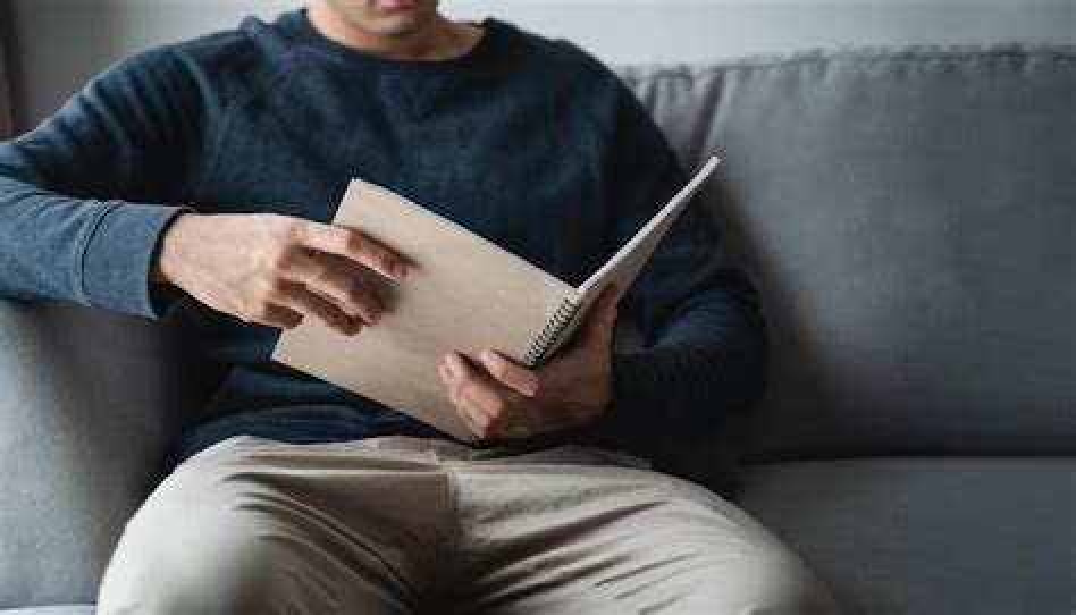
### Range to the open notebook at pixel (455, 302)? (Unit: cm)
162cm

